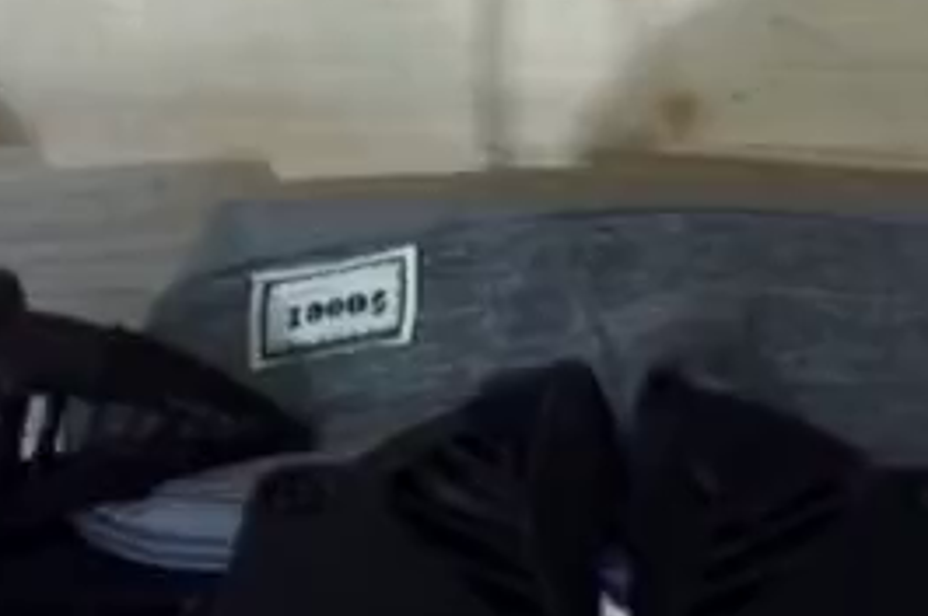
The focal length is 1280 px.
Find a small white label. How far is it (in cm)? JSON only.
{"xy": [337, 306], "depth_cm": 25.4}
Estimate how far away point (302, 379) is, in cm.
24.7
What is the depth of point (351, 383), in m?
0.244
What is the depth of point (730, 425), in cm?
16.4
